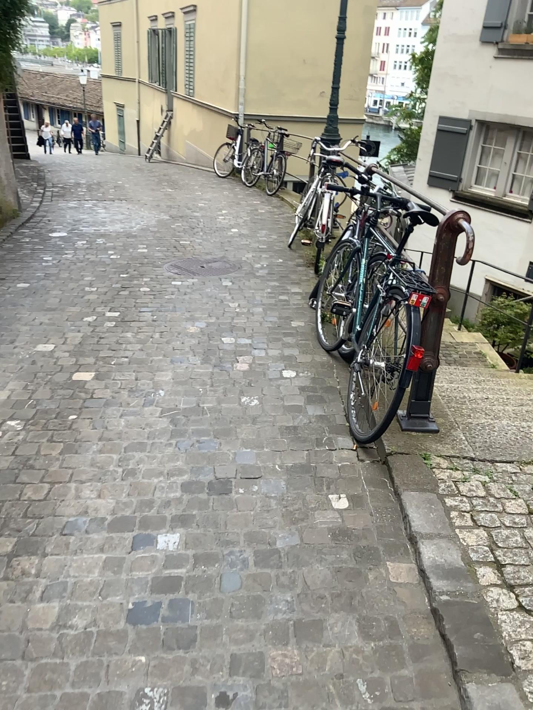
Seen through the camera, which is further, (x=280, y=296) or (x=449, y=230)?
(x=280, y=296)

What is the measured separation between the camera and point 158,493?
224 cm

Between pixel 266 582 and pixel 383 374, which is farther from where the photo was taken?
pixel 383 374

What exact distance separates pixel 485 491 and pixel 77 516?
4.97 feet

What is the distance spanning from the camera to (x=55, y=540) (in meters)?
1.99

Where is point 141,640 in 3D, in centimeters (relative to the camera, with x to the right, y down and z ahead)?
(-34, 82, 164)

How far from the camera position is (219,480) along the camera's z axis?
7.67 ft

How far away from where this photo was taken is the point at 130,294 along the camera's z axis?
4.57 metres

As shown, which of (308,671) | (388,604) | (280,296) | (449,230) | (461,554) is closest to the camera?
(308,671)

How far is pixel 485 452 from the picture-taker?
8.17 feet

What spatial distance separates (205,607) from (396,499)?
84 centimetres

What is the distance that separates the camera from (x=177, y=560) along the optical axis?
75.5 inches

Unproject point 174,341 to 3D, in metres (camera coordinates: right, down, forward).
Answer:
(-0.57, -0.04, 3.71)

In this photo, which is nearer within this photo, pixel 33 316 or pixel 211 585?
pixel 211 585

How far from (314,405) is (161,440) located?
2.59ft

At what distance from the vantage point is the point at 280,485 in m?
2.31

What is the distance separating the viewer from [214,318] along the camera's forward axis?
13.5 feet

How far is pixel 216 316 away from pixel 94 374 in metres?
1.17

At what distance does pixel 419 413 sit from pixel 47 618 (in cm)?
174

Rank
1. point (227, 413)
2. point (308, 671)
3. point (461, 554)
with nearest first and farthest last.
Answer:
point (308, 671), point (461, 554), point (227, 413)

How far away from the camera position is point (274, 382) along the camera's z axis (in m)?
3.17

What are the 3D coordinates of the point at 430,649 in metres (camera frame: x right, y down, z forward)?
(0.45, 0.83, 1.61)

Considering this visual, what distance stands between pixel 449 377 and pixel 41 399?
8.36 feet
